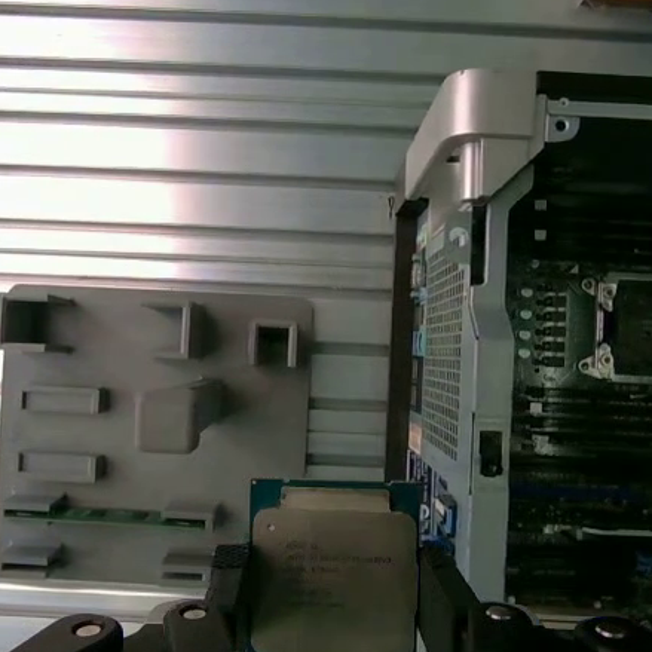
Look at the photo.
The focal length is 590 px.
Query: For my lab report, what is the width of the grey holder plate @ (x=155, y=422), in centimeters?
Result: Looks like 22 centimeters.
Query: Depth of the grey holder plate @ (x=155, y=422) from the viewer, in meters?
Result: About 0.28 meters from the camera.
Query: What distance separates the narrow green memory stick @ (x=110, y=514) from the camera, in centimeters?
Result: That's 41 centimeters.
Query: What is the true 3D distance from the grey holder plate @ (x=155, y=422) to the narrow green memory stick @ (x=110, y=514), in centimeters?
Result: Estimated: 17 centimeters.
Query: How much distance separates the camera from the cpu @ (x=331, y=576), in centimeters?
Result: Around 15 centimeters.
